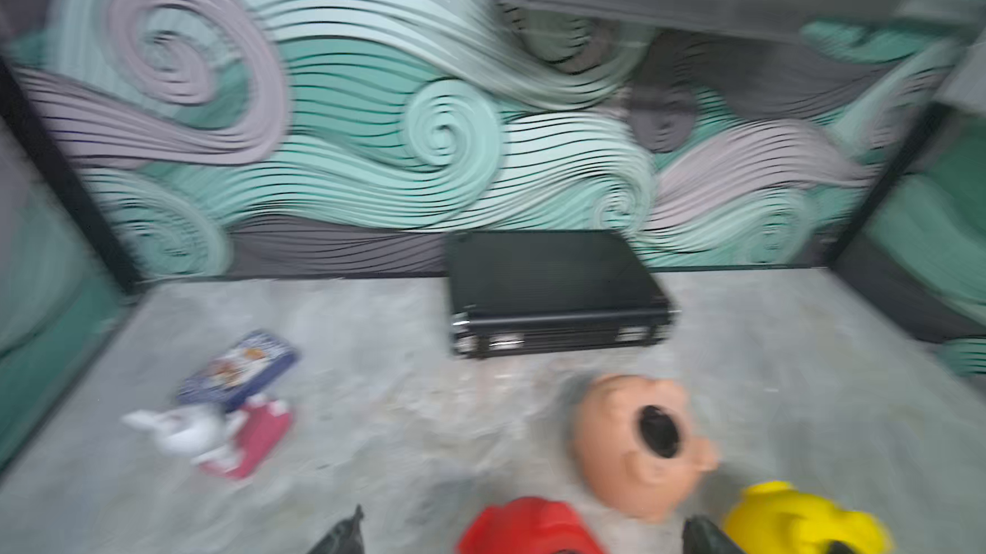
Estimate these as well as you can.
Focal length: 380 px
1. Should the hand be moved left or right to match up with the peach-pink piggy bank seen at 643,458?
Right
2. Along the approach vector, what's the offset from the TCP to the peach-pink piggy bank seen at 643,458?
15 centimetres
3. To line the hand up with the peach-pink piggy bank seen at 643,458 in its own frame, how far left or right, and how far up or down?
9 centimetres right; 13 centimetres down
